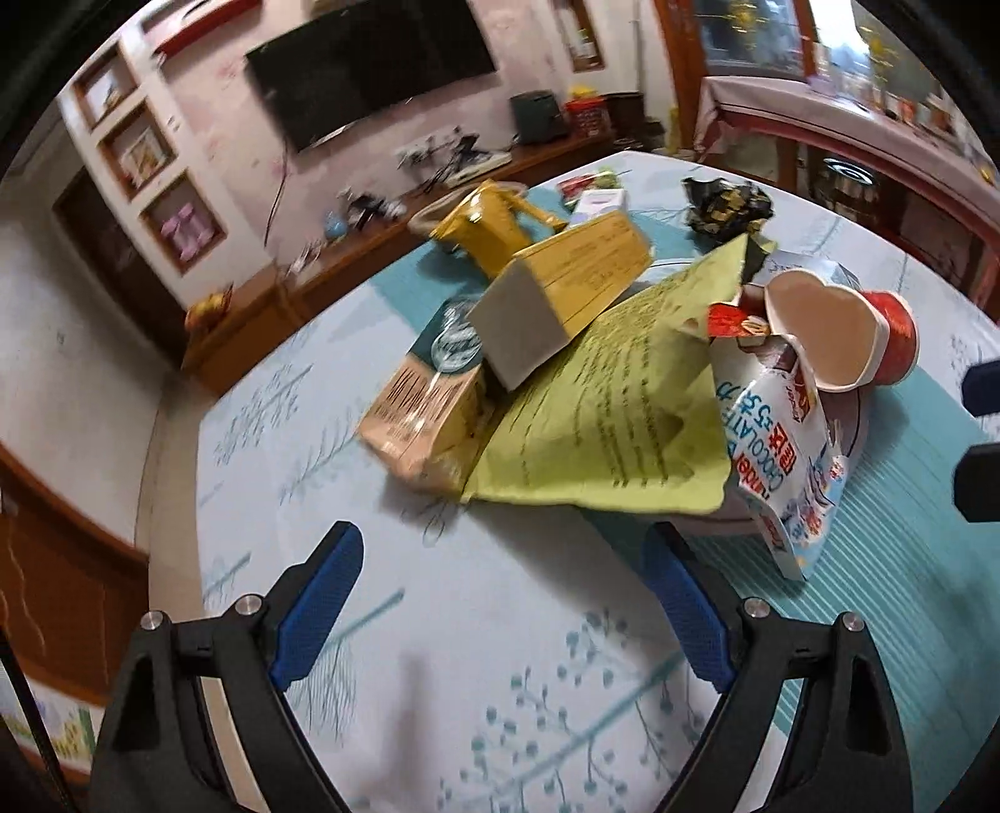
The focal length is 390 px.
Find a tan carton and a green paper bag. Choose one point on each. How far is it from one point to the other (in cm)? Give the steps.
Tan carton: pixel (424, 401), depth ≈ 18.2 cm
Green paper bag: pixel (619, 407), depth ≈ 11.2 cm
Gap across the image ≈ 7.1 cm
Depth gap = 18.2 − 11.2 = 7.0 cm
Straight-line distance = √(gap across the image² + depth gap²) = √(7.1² + 7.0²) = 10.0 cm
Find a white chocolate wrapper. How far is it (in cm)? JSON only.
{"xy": [781, 451], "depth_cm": 9.6}
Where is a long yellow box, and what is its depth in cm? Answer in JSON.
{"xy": [588, 275], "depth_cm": 15.5}
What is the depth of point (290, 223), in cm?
138.8
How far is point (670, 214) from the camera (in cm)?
28.6
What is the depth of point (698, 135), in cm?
82.1
